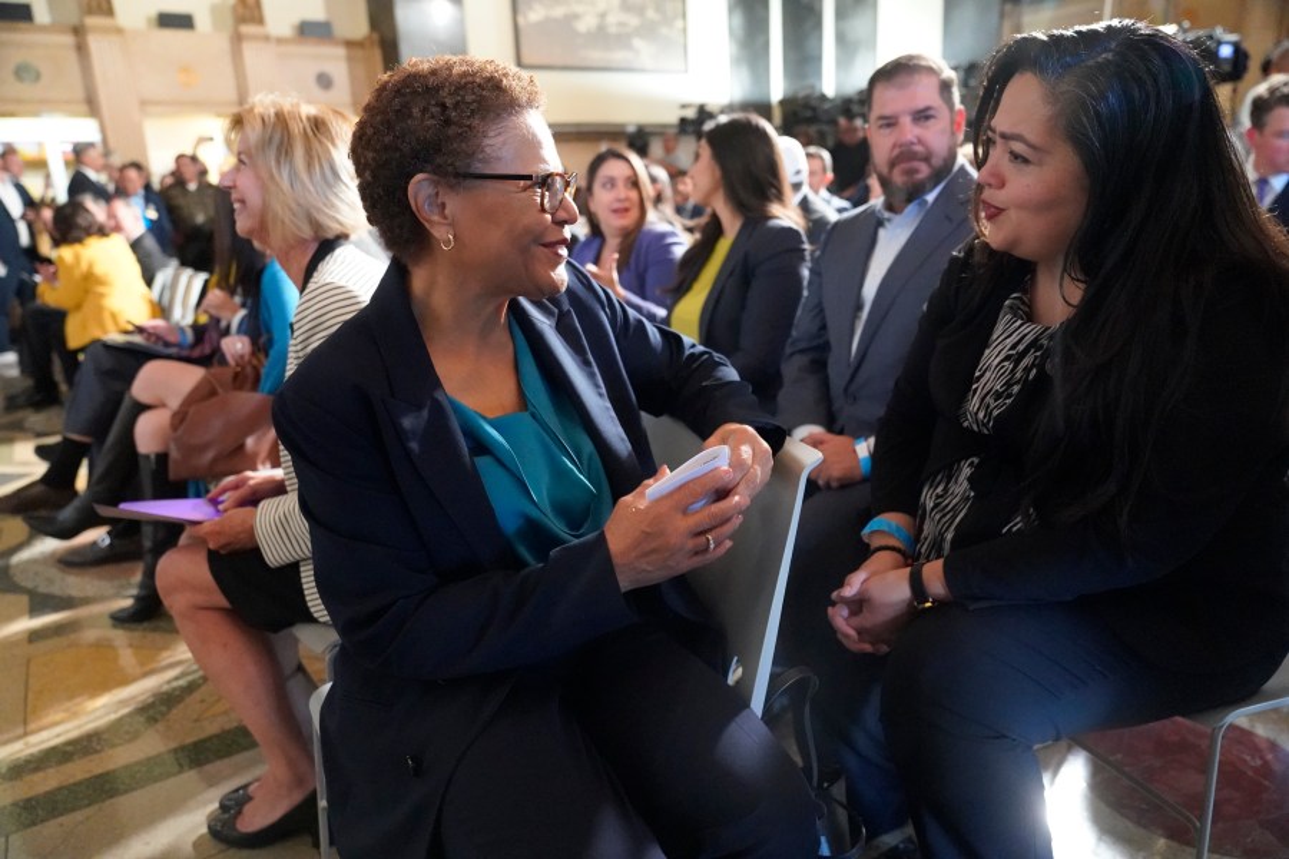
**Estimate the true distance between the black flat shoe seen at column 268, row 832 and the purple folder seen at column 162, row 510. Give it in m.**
0.50 m

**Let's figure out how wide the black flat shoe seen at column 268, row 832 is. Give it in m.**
0.07 m

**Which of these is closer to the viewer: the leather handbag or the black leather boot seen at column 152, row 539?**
The leather handbag

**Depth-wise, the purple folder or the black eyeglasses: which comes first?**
The black eyeglasses

